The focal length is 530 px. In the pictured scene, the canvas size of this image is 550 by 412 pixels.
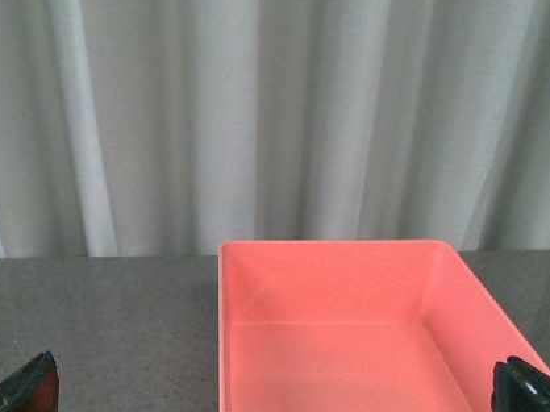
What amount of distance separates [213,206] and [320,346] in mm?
251

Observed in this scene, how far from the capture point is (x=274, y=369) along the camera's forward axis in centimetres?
51.0

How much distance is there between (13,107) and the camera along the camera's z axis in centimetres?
62.9

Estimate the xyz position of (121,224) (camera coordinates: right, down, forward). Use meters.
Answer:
(-0.205, 0.025, 0.687)

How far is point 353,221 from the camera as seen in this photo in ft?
2.326

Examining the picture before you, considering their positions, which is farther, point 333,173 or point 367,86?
point 333,173

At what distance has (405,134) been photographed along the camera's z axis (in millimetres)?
703

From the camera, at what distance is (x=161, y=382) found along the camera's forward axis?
0.485 m

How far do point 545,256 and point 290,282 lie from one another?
1.337ft

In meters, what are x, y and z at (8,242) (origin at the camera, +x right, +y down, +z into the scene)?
(-0.365, 0.050, 0.684)

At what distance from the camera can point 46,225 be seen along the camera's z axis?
0.713 meters

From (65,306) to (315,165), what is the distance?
0.360 metres

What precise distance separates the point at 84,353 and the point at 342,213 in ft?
1.212

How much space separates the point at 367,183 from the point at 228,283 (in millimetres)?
246

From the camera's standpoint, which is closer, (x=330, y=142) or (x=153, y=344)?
(x=153, y=344)

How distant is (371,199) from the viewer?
0.717m

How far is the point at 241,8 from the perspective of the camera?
593mm

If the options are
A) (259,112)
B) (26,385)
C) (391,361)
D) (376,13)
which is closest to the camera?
(26,385)

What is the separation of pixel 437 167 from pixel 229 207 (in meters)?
0.278

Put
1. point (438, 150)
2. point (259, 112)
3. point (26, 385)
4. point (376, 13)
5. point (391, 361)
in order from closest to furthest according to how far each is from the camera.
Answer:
point (26, 385), point (391, 361), point (376, 13), point (259, 112), point (438, 150)

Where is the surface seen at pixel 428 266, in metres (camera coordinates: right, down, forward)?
(0.161, 0.065, 0.568)

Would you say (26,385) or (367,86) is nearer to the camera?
(26,385)

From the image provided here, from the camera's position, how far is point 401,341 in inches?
22.18
